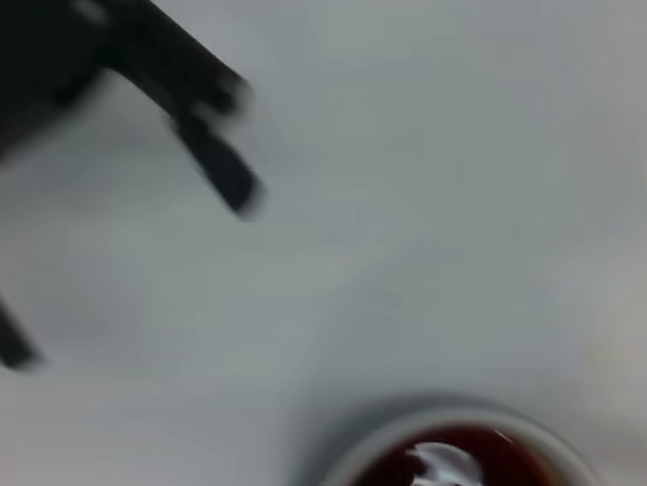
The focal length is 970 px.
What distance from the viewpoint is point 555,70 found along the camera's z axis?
0.352 metres

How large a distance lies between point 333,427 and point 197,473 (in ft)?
0.149

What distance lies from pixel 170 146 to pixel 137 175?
0.049ft

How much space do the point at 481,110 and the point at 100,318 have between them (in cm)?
15.1

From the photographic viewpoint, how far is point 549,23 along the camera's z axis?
356 millimetres

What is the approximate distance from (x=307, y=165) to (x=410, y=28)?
2.57 inches

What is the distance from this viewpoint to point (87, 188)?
336mm

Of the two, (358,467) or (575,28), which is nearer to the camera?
(358,467)

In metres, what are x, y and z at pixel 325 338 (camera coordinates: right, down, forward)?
(0.001, 0.032, 0.328)

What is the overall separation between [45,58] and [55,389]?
0.422 feet

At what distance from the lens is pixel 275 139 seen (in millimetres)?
342

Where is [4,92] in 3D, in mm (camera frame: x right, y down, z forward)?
(-75, -35, 230)

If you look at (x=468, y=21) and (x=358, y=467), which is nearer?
(x=358, y=467)

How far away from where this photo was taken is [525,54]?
353 mm

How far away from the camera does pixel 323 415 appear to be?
322mm

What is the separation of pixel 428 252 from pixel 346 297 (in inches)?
1.29

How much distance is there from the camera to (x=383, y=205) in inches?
13.34

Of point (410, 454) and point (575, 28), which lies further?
point (575, 28)

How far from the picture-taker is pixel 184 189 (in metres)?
0.337

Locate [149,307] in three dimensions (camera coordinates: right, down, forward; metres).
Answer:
(-0.058, 0.021, 0.328)

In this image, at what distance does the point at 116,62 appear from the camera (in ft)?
0.805
